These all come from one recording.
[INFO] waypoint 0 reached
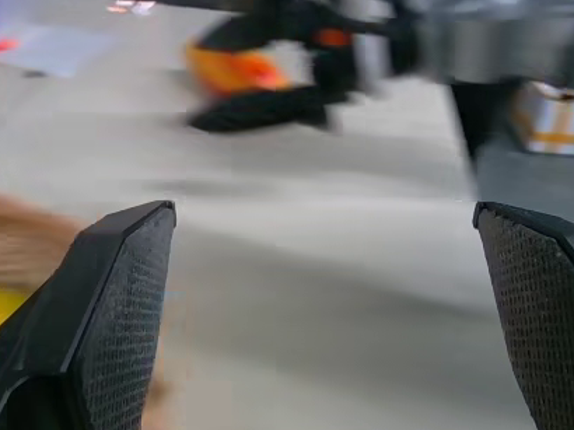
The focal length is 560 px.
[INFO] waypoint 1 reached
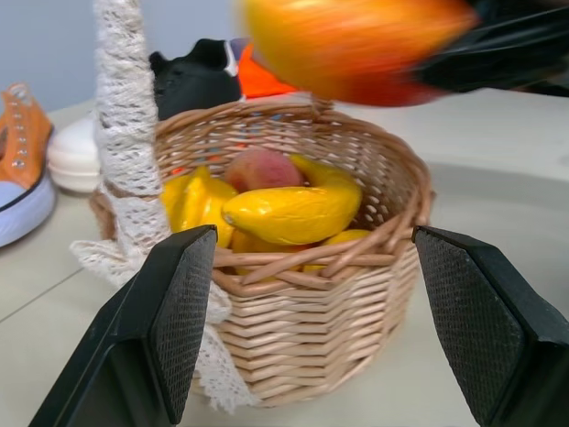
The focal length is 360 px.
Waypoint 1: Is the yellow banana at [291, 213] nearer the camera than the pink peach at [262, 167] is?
yes
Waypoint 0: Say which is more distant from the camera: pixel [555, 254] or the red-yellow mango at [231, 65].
When pixel [555, 254] and the red-yellow mango at [231, 65] are compared by camera distance, the farther is the red-yellow mango at [231, 65].
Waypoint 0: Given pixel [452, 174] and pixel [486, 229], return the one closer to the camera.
Between pixel [486, 229] and pixel [452, 174], the nearer to the camera turns out to be pixel [486, 229].
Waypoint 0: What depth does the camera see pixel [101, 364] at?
Pixel [101, 364] has a depth from the camera of 67mm.
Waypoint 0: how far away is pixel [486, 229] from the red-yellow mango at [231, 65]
The real-world distance between the red-yellow mango at [231, 65] and pixel [486, 229] is approximately 407mm.
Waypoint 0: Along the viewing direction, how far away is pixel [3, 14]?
As far as I can tell, pixel [3, 14] is 583mm from the camera.
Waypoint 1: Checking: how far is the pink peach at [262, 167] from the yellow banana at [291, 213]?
Straight-line distance, the pink peach at [262, 167] to the yellow banana at [291, 213]: 86mm.
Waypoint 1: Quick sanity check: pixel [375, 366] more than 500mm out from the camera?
no
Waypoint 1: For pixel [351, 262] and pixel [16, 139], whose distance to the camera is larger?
Out of pixel [351, 262] and pixel [16, 139], the one further from the camera is pixel [16, 139].
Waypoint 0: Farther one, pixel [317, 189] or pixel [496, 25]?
Comparing pixel [496, 25] and pixel [317, 189], the more distant object is pixel [317, 189].
